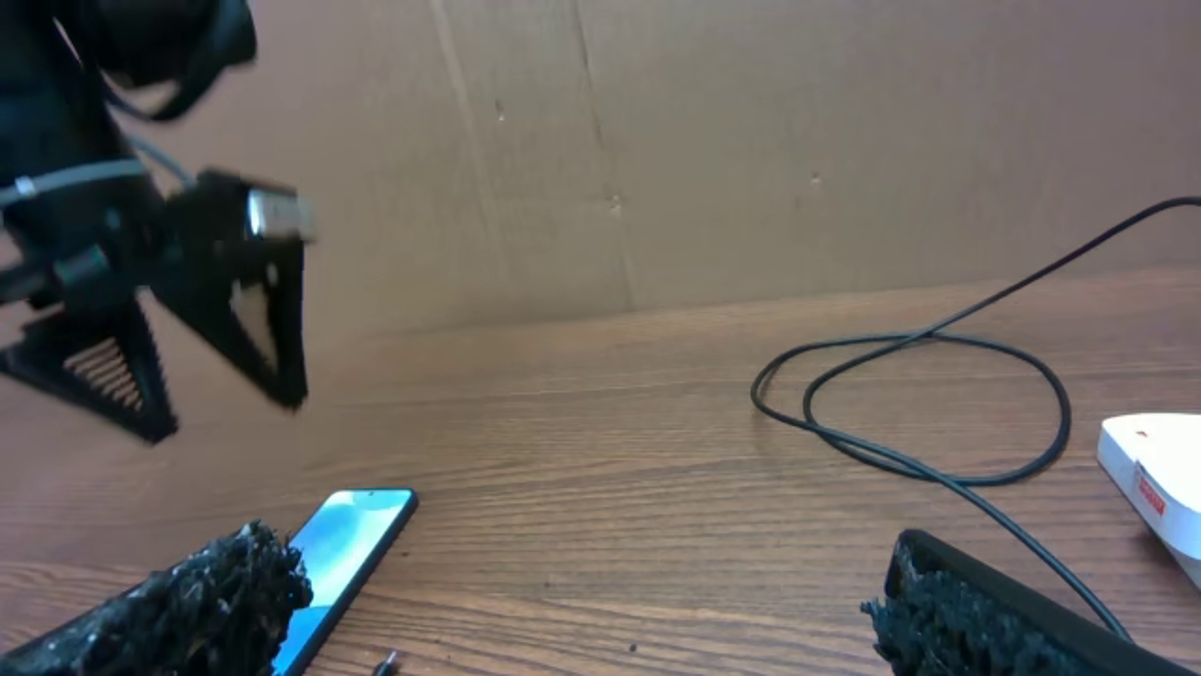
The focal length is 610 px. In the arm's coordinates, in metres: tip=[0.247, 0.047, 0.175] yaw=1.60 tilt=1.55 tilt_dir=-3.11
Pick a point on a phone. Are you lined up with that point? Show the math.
Phone: at (348, 534)
Where the gripper would land if lowered vertically: below the picture
Error right in the picture ≈ -0.205 m
Error up in the picture ≈ 0.233 m
Picture right, in the arm's axes = (cos(yaw), sin(yaw)) = (cos(1.60), sin(1.60)) = (-0.029, 1.000)
Picture up, in the arm's axes = (-sin(yaw), cos(yaw)) = (-1.000, -0.029)
Move = error right * picture right + error up * picture up = -0.205 * (-0.029, 1.000) + 0.233 * (-1.000, -0.029) = (-0.227, -0.212) m
Goal = tip + move = (0.247, 0.047) + (-0.227, -0.212) = (0.020, -0.165) m
Length of the move = sqrt((-0.227)^2 + (-0.212)^2) = 0.311 m
Lined up (within 0.02 m)? 0.311 >= 0.02, so no
